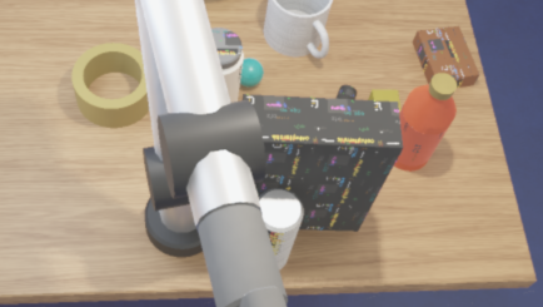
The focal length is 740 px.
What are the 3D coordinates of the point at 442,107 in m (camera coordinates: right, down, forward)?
(0.203, -0.055, 0.882)

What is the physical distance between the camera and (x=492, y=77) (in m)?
1.952

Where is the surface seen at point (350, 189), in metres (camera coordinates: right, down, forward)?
(0.090, 0.041, 0.834)

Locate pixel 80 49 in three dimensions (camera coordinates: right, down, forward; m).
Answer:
(-0.267, -0.145, 1.028)

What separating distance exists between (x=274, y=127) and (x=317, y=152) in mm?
52

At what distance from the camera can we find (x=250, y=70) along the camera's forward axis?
3.272 feet

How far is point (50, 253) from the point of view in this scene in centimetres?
87.8

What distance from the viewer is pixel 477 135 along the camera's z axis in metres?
1.032

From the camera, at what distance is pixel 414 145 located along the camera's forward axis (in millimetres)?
936

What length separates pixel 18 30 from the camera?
1.032 meters

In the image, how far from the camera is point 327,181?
0.815 meters

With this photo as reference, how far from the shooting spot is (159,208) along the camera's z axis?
780 millimetres

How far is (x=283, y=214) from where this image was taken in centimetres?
79.0

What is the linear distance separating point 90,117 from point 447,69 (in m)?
0.497
